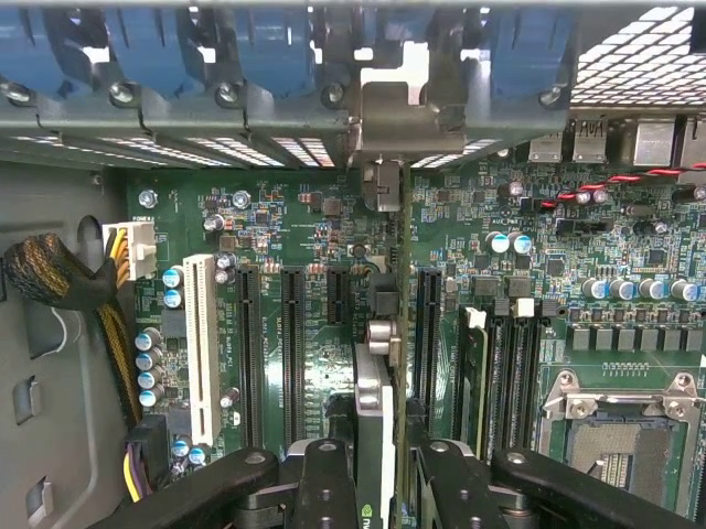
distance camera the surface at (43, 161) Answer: approx. 0.140 metres
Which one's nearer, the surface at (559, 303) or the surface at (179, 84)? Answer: the surface at (179, 84)
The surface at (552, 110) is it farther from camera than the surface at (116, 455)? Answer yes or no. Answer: no
